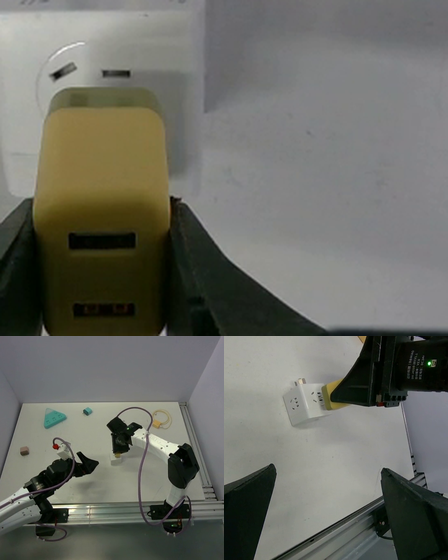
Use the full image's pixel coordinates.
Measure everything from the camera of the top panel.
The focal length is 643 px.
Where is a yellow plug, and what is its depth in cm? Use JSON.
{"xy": [103, 222], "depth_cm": 12.4}
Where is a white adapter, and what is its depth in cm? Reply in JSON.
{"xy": [85, 33], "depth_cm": 16.4}
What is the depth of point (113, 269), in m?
0.101
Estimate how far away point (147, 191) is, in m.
0.121
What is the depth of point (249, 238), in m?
0.260
